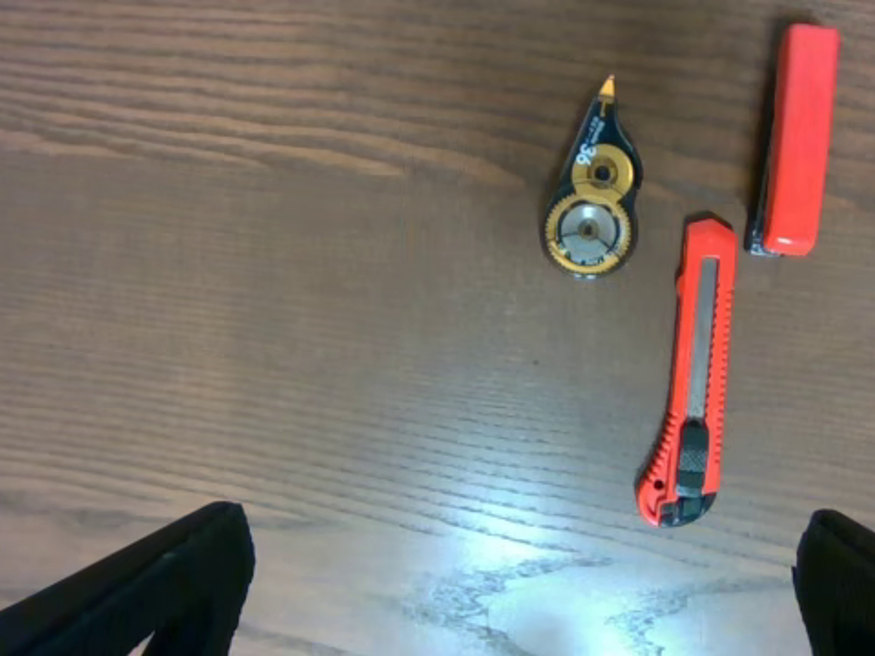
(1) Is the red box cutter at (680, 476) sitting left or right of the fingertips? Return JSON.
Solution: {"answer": "right"}
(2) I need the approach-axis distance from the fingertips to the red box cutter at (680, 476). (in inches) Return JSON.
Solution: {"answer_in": 6.0}
